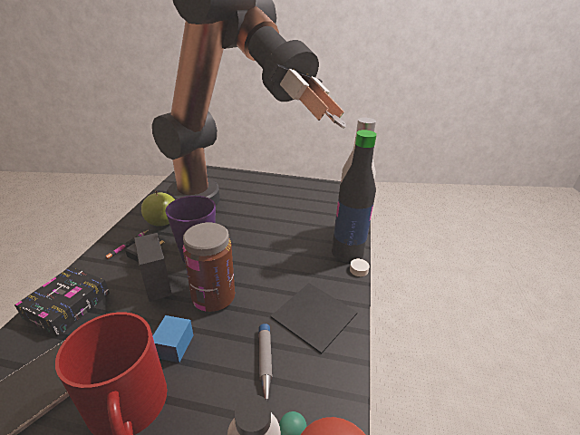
dist the box located at (152, 266) to the bottle located at (355, 201) - 32.5cm
depth at the box located at (152, 266) - 50.4cm
how much farther the point at (176, 147) is than the point at (231, 305) - 12.5cm
the bottle located at (355, 201) depth value - 55.8cm
depth excess of the point at (182, 63) over the point at (200, 230) - 8.6cm
viewer distance to the point at (216, 198) - 76.3cm
less depth (the point at (239, 0) vs the point at (97, 214)) - the point at (239, 0)
dist the point at (176, 147) to the tile located at (314, 317) - 40.5cm
